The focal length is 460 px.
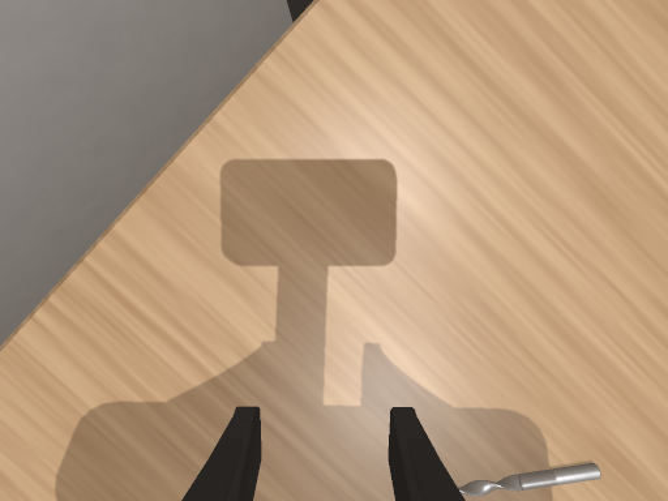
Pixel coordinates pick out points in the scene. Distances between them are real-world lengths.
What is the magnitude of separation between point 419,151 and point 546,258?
56mm

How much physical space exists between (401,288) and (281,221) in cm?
4.7

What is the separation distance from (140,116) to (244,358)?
635 mm

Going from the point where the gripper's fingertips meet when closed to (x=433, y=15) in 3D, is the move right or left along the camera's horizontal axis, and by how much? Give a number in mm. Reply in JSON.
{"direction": "right", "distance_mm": 34}

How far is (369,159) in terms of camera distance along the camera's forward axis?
15.2cm

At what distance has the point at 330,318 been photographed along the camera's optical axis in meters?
0.158

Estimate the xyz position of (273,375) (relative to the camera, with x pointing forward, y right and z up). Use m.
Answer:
(0.161, -0.021, -0.044)

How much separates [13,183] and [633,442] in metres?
0.662

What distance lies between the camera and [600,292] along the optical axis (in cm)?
15.5

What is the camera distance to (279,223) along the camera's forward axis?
0.155 meters

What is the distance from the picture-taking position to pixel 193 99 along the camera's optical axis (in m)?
0.790

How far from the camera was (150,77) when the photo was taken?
0.628 metres

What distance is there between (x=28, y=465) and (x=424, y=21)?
0.683 ft

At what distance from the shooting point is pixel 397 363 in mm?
159

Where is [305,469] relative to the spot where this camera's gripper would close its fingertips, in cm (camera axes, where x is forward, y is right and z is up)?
(6.4, -0.8, -3.8)

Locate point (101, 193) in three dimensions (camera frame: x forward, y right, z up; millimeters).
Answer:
(784, -400, 98)

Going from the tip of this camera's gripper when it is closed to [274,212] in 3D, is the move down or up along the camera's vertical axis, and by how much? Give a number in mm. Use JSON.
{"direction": "up", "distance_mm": 53}

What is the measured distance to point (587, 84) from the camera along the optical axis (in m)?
0.148

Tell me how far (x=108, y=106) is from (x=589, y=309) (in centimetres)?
62.4

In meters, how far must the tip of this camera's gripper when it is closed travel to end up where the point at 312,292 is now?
0.062

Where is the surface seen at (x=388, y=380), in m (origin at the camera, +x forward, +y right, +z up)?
(0.160, 0.019, -0.046)

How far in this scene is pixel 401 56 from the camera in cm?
14.8
